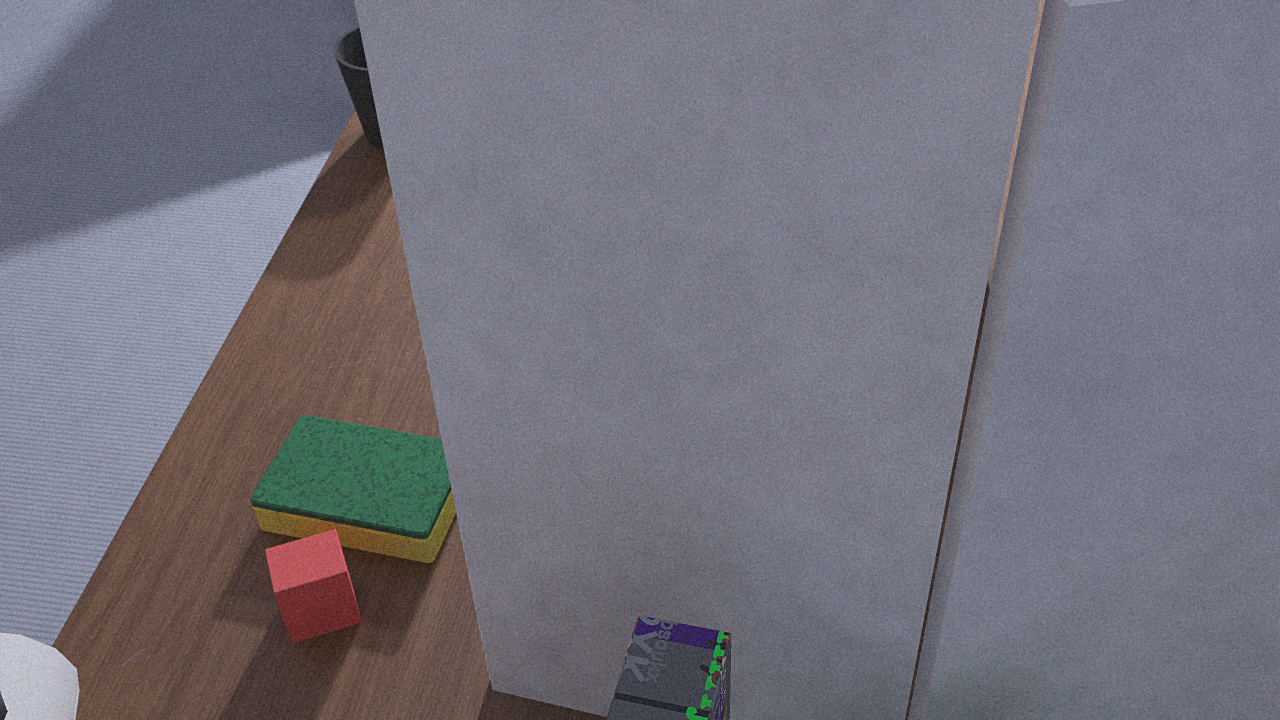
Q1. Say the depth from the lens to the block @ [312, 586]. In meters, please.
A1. 0.701 m

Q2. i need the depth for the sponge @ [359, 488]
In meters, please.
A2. 0.766 m

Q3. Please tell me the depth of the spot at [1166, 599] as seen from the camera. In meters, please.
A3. 0.564 m

